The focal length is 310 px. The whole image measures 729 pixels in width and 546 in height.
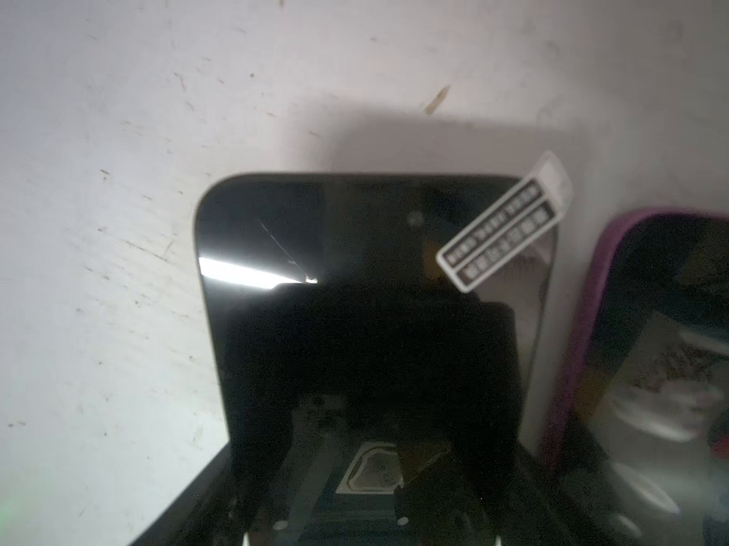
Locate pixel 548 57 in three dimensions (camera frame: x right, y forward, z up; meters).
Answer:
(0.047, 0.076, 0.051)

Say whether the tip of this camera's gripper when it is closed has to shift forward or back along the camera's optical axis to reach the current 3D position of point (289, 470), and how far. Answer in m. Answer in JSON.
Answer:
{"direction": "back", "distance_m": 0.025}

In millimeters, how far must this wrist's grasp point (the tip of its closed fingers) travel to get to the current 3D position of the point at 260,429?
43

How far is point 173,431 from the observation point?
120mm

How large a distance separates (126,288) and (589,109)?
153 millimetres

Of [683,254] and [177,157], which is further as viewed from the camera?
[177,157]

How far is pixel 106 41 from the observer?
0.097 metres

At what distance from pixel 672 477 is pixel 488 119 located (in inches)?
4.13

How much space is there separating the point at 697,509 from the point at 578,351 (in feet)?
0.180

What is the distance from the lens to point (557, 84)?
7.6 centimetres

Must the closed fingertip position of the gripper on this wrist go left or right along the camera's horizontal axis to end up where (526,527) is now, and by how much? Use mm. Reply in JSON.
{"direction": "right", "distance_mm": 28}

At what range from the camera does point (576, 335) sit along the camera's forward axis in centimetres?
8.4

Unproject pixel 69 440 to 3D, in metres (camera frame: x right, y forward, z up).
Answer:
(-0.122, 0.131, -0.065)

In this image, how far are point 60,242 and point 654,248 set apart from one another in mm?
186

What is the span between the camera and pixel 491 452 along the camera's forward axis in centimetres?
7.0

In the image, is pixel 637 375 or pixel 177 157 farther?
pixel 177 157

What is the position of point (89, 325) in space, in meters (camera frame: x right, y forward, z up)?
(-0.103, 0.118, -0.018)

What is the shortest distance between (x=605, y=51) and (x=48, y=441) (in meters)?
0.233

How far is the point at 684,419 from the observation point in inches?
3.09

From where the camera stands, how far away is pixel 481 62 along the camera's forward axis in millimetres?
78

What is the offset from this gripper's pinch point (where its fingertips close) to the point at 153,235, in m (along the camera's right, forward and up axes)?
(-0.075, 0.010, 0.062)

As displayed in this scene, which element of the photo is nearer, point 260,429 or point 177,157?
point 260,429

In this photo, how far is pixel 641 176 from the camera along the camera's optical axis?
0.077 metres

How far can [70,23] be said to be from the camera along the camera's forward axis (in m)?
0.098

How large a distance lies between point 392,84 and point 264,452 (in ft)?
0.299
